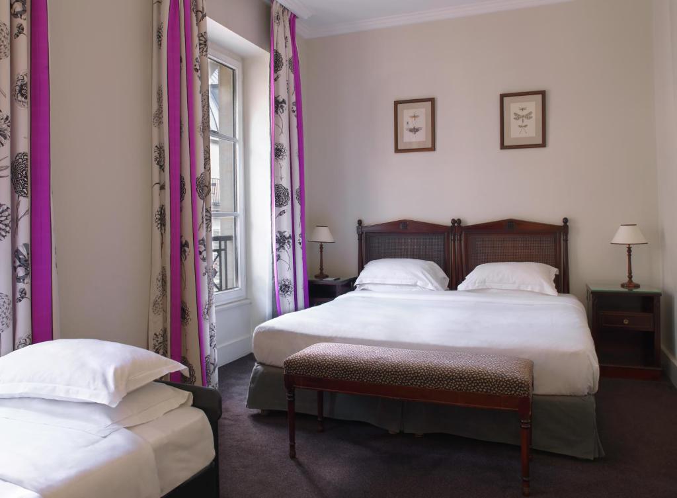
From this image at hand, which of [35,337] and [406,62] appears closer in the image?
[35,337]

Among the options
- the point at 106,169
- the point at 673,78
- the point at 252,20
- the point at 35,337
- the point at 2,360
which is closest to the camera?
the point at 2,360

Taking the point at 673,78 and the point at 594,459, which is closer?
the point at 594,459

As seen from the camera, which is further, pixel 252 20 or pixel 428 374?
pixel 252 20

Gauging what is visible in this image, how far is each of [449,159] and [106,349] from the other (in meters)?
3.52

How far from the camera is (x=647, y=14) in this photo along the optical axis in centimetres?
402

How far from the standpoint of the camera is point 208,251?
3.24 m

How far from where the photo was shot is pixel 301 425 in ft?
9.14

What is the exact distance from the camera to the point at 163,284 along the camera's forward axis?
2.92m

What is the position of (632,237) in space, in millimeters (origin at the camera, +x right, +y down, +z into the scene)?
(2119, -81, 3787)

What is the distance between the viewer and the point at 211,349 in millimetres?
3277

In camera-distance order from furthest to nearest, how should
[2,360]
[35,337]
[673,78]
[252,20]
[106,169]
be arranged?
[252,20] > [673,78] > [106,169] > [35,337] > [2,360]

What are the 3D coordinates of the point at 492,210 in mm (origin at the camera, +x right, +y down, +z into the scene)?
(1303, -325, 4453)

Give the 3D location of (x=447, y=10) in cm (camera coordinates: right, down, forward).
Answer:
(93, -204, 448)

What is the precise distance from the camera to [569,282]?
4.23 m

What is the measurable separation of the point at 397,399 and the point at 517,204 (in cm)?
247

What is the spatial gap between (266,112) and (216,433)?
3.22 metres

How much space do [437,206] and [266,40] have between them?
2.01 metres

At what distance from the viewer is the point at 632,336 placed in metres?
3.87

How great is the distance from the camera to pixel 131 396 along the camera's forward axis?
1.66 meters

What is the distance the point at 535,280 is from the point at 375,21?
2657 millimetres

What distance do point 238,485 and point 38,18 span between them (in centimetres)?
209

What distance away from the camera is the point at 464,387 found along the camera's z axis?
209 cm
